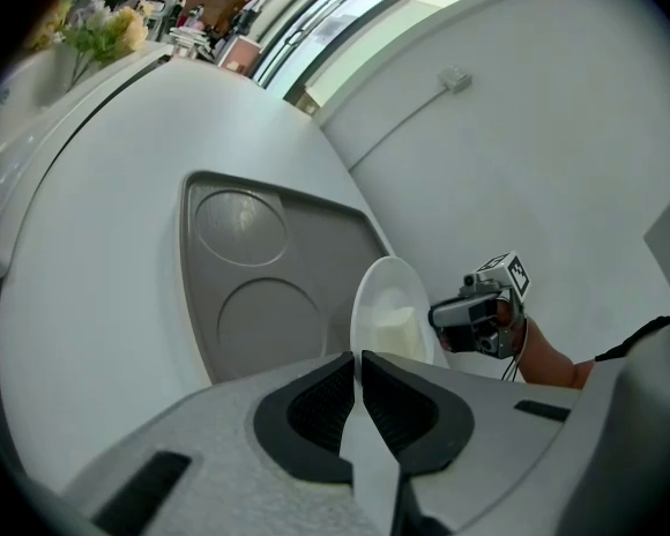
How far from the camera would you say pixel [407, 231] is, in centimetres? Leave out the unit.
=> 53.7
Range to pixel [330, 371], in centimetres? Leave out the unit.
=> 8.3
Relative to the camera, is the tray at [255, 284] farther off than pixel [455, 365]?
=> No.
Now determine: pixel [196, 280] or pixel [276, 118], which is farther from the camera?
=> pixel [276, 118]
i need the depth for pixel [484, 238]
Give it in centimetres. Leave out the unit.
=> 39.7
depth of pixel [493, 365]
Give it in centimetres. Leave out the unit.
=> 38.7
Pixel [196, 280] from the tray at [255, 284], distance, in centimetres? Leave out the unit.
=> 4.7
